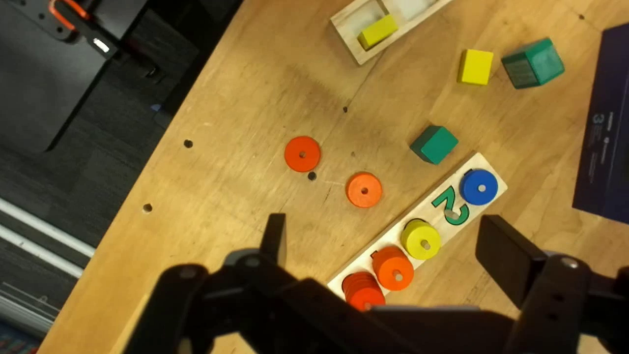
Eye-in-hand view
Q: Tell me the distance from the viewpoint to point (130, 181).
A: around 48.1 inches
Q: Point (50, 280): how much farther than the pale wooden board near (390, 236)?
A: around 34.1 inches
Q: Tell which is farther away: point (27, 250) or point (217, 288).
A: point (27, 250)
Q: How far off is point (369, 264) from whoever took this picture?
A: around 15.2 inches
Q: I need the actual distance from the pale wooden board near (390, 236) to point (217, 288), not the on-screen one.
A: around 11.6 inches
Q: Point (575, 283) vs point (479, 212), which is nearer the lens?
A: point (575, 283)
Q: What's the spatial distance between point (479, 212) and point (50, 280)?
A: around 56.2 inches
